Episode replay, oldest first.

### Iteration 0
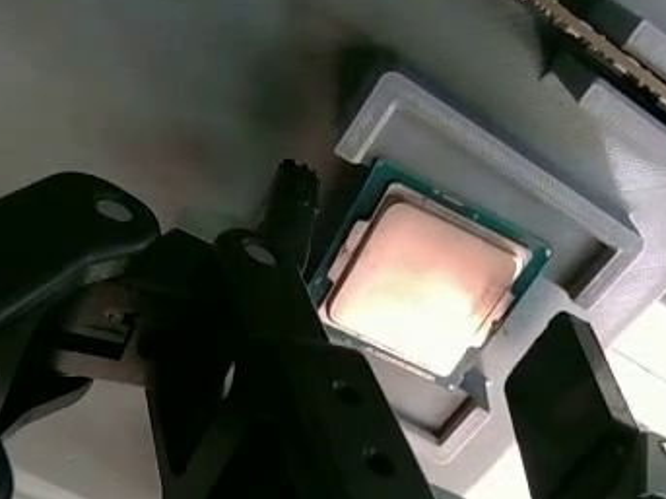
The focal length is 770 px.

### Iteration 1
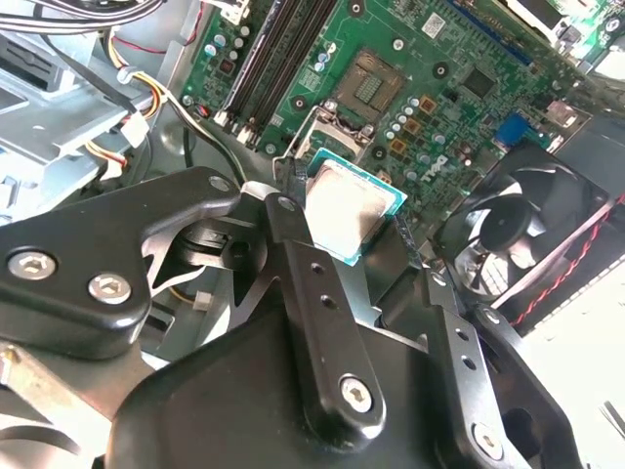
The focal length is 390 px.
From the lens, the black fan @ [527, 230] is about 21.6 centimeters away.

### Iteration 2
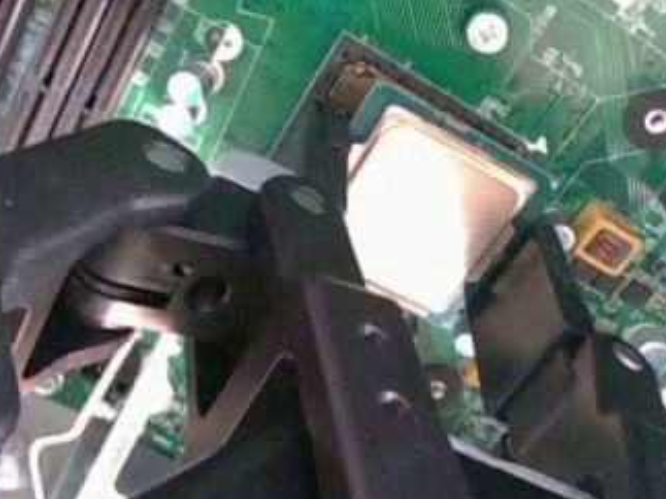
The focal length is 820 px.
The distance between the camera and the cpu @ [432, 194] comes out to 14.8 centimeters.

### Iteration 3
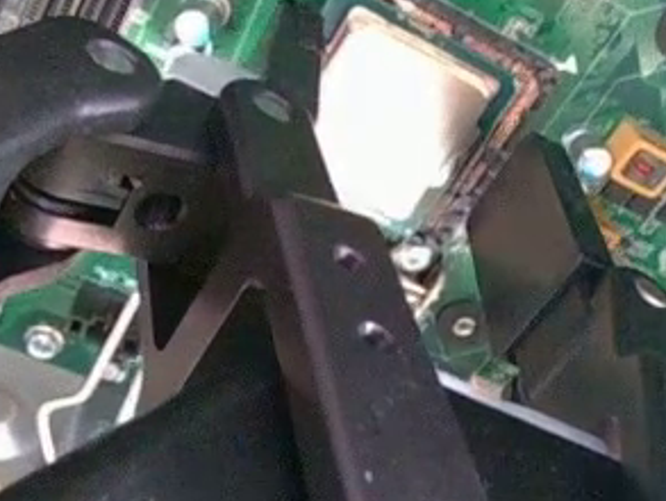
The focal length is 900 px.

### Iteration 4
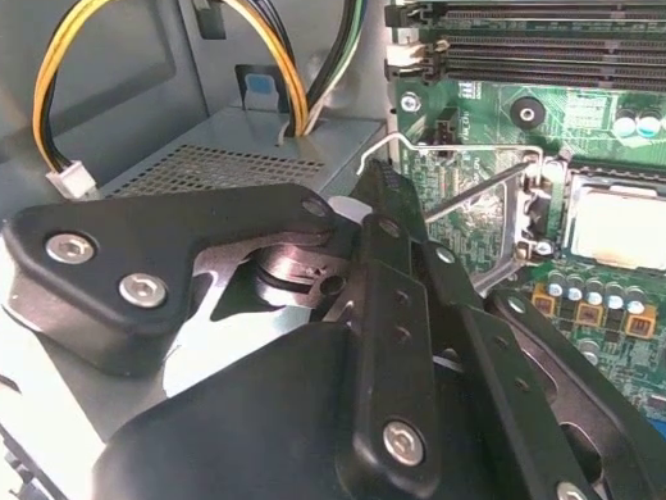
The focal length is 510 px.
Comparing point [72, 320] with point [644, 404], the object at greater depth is point [644, 404].
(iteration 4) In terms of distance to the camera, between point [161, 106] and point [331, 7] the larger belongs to point [161, 106].
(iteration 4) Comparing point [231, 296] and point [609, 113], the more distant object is point [609, 113].
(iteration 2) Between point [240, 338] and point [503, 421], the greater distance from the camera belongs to point [503, 421].
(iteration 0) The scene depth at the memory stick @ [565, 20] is 11.6 centimeters.
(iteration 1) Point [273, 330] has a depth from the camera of 7.7 centimeters.
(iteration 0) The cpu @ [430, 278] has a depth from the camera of 14.4 centimeters.
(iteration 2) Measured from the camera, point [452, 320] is 17.4 centimeters away.
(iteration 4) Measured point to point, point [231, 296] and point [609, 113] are 13.5 centimeters apart.
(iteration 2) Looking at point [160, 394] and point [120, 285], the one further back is point [160, 394].
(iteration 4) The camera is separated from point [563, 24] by 14.9 centimeters.
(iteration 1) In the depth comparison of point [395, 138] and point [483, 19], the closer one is point [483, 19].
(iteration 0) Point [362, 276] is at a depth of 14.5 centimeters.
